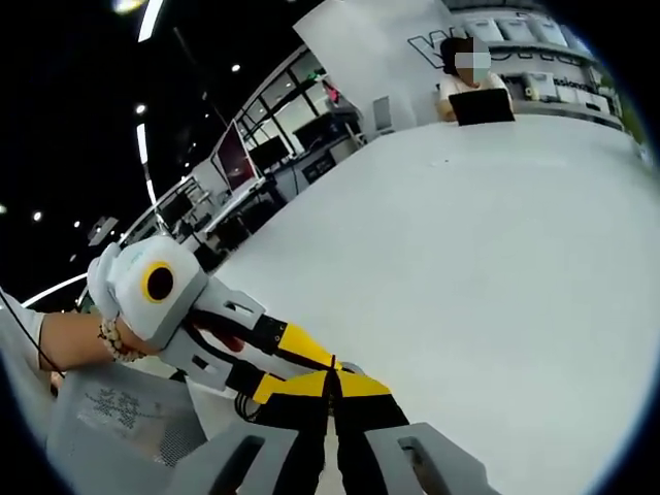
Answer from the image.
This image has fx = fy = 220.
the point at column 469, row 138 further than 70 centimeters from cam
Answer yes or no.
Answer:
No
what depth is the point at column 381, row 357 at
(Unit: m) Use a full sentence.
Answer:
The point at column 381, row 357 has a depth from the camera of 0.155 meters.
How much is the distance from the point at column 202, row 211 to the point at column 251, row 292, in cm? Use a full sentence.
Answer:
From the point at column 202, row 211 to the point at column 251, row 292 it is 461.2 centimeters.
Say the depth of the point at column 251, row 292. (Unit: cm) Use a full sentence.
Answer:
From where the picture was taken, the point at column 251, row 292 is about 34.0 centimeters away.
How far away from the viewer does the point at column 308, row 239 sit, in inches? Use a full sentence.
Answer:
The point at column 308, row 239 sits 15.1 inches from the camera.
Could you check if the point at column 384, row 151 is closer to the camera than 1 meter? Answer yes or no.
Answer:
Yes
